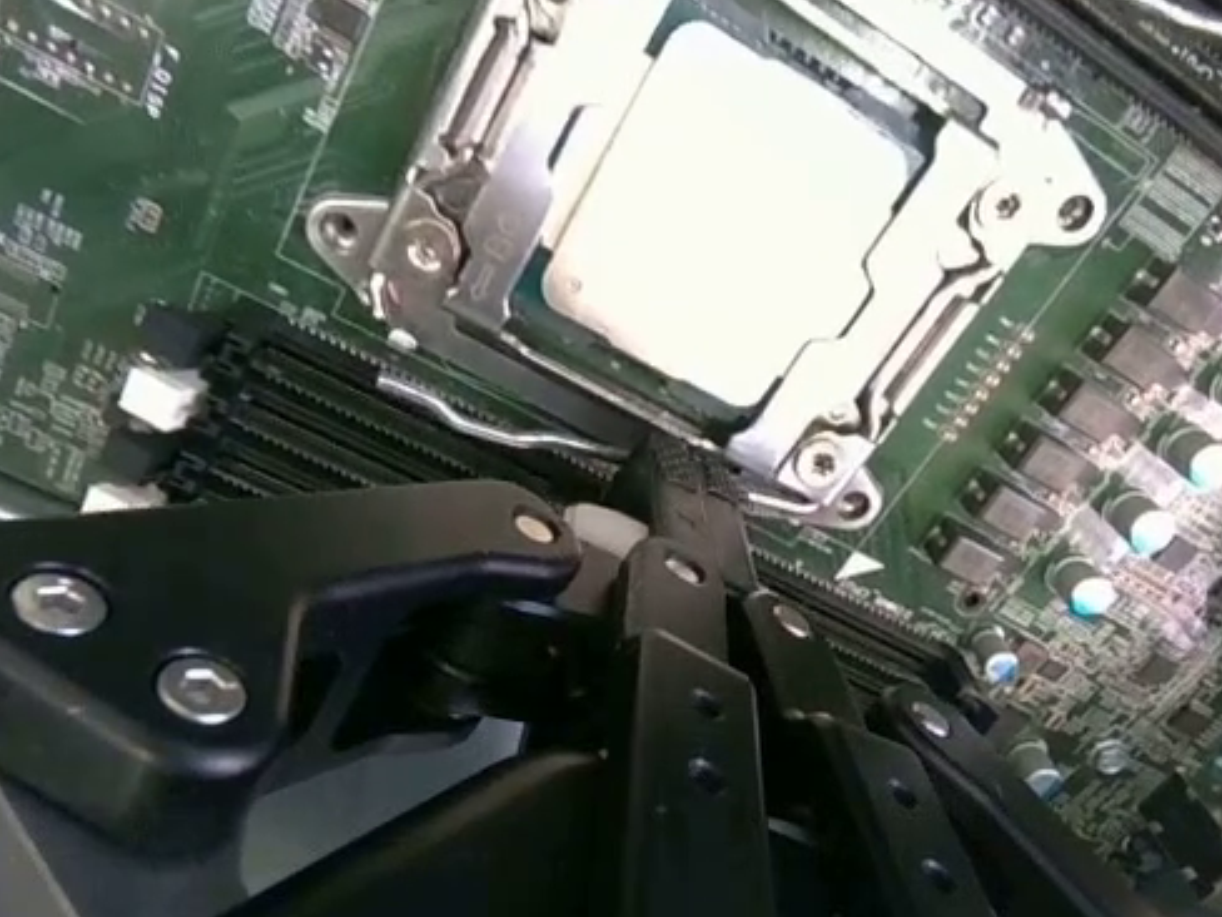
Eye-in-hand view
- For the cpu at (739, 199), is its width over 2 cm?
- yes
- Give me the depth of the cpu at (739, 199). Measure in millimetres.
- 138 mm
